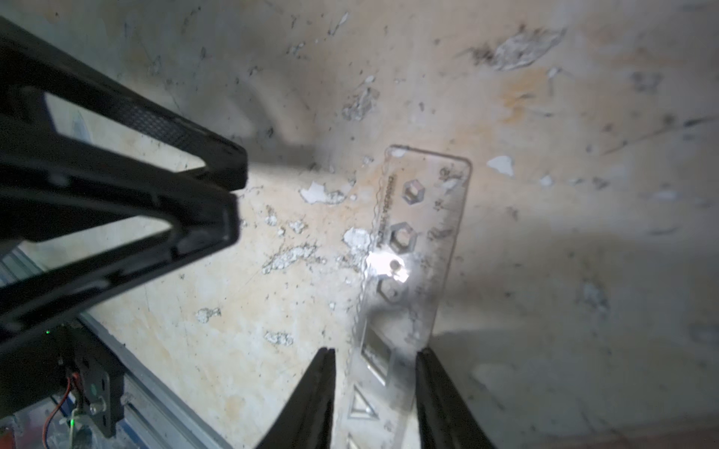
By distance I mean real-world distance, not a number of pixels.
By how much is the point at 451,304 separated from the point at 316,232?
63mm

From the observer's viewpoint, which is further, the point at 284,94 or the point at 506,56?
the point at 284,94

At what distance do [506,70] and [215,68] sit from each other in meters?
0.14

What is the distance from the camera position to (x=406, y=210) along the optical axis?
0.10 metres

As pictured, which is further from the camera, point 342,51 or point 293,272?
point 293,272

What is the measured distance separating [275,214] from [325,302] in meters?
0.05

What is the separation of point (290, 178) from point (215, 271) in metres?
0.08

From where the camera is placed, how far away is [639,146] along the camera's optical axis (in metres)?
0.07

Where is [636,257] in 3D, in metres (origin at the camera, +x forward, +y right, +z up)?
(0.069, 0.073, -0.010)

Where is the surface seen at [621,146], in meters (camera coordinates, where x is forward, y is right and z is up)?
(0.068, 0.067, 0.018)

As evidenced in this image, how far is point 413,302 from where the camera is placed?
0.322ft

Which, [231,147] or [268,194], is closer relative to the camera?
[231,147]

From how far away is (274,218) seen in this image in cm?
12.5

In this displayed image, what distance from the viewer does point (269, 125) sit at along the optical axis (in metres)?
0.12

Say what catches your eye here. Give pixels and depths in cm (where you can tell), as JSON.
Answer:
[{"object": "desk", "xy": [545, 194], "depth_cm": 7.6}, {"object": "clear stencil ruler", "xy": [412, 240]}]

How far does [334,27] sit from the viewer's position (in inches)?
3.93

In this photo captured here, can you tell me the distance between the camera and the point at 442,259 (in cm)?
9.1

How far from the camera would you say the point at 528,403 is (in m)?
0.08
